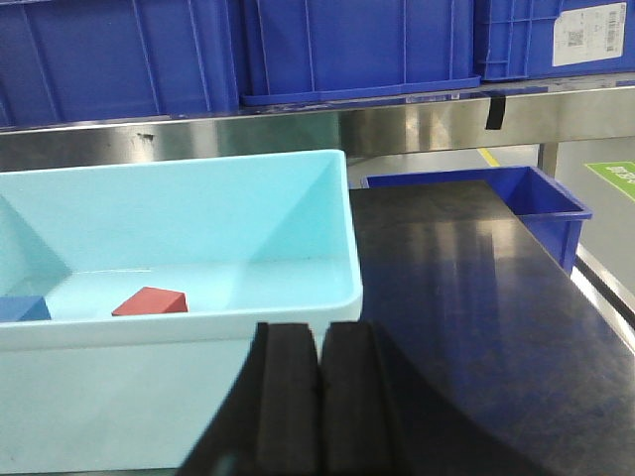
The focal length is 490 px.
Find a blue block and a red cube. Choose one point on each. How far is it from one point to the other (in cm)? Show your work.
Blue block: at (22, 308), depth ≈ 34.7 cm
Red cube: at (152, 300), depth ≈ 34.2 cm
Gap across the image ≈ 9.3 cm
Depth gap = 34.7 - 34.2 = 0.5 cm
Straight-line distance = √(gap across the image² + depth gap²) = √(9.3² + 0.5²) = 9.3 cm
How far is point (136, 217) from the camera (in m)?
0.442
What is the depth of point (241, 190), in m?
0.430
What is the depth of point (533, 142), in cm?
58.0
